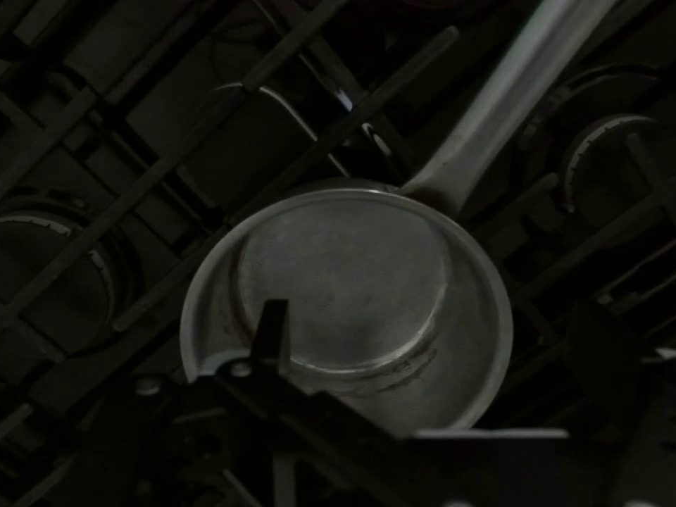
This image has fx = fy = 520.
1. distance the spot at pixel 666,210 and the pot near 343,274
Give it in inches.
7.6
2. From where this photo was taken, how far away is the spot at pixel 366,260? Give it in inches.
12.1
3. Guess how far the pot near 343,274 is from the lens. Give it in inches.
12.2
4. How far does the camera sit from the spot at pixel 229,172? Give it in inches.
12.0
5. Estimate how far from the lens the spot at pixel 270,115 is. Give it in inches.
11.6
